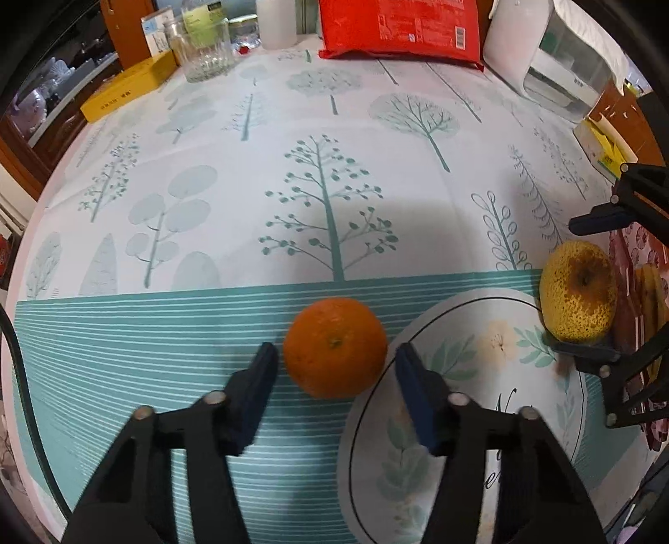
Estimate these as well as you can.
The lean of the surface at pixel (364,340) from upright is 64 deg.
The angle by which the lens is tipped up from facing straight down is 22 deg.
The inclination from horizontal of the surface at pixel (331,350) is 7 deg.
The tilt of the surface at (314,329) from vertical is 73 deg.
